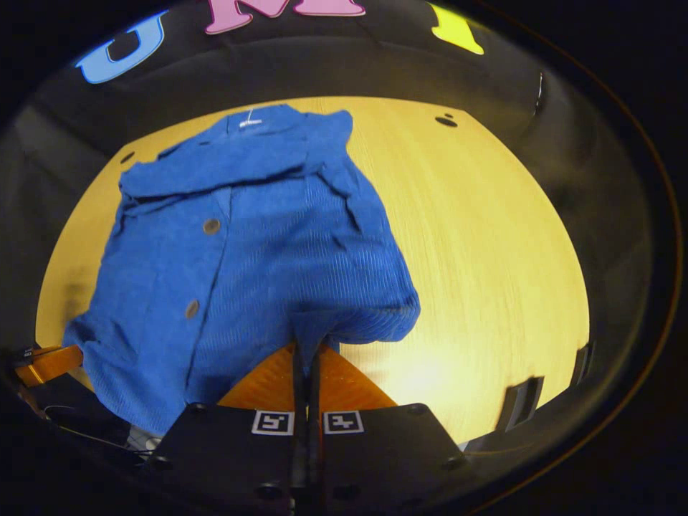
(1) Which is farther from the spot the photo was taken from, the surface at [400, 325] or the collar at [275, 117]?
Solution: the collar at [275, 117]
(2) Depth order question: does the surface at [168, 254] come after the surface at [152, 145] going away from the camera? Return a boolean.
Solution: false
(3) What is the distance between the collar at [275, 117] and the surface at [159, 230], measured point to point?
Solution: 35.9 cm
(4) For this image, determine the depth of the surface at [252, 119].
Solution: 38.9 cm
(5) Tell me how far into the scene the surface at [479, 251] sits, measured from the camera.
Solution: 23.7 cm
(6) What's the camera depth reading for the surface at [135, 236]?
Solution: 21.8 cm
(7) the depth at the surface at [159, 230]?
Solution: 22.6 cm
